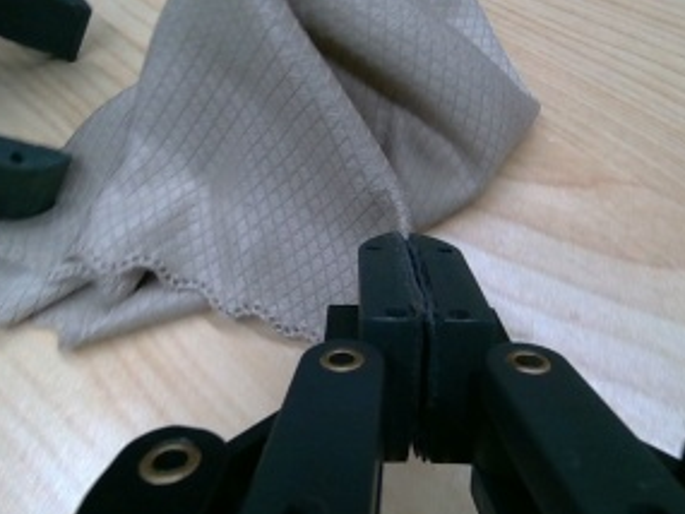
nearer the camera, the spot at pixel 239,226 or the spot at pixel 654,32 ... spot at pixel 239,226
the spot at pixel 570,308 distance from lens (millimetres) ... 121
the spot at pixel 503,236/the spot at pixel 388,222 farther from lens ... spot at pixel 503,236
